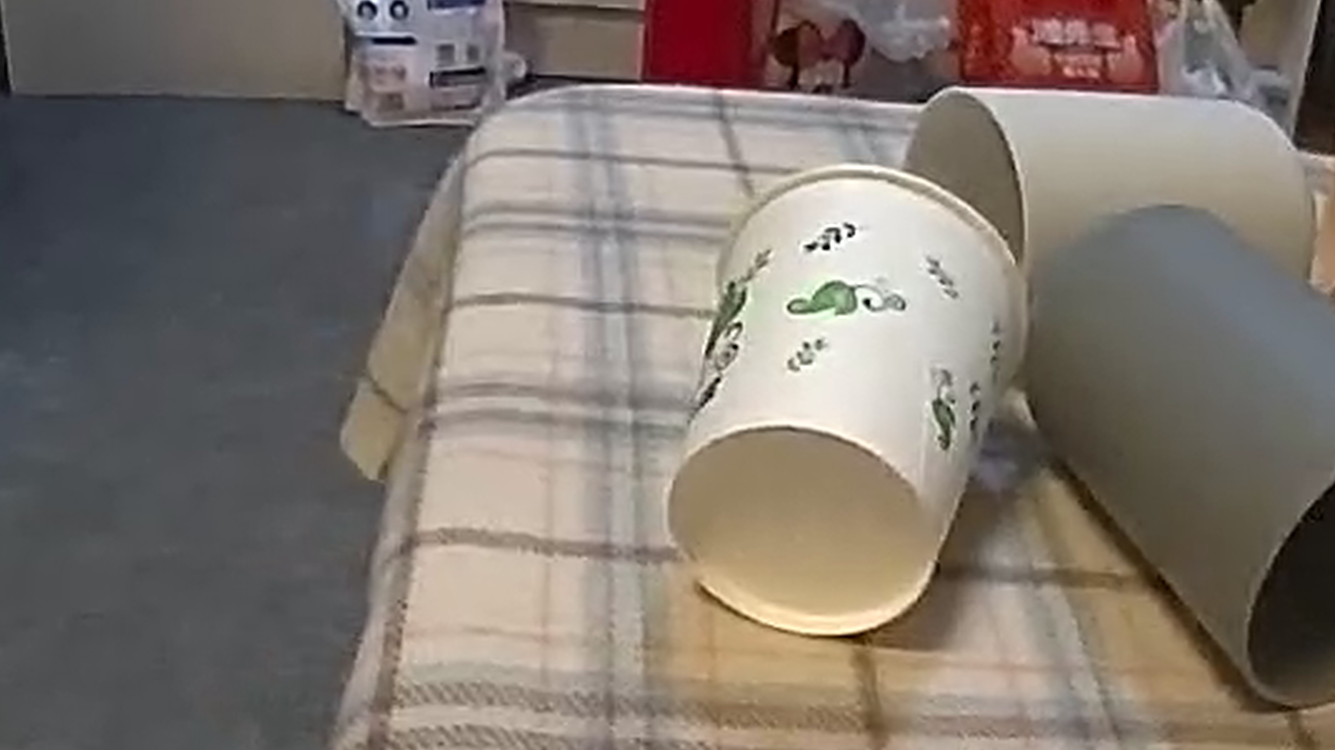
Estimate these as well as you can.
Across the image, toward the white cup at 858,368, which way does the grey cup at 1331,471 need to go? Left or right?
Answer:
Left
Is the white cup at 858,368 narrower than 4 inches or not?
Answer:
Yes
